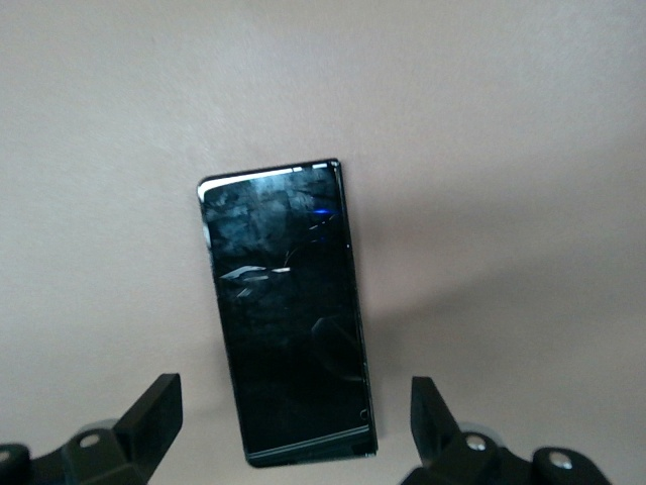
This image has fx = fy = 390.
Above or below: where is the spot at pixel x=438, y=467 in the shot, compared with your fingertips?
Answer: below
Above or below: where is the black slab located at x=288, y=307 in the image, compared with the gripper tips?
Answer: above
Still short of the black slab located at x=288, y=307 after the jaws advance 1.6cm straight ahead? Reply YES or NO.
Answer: YES
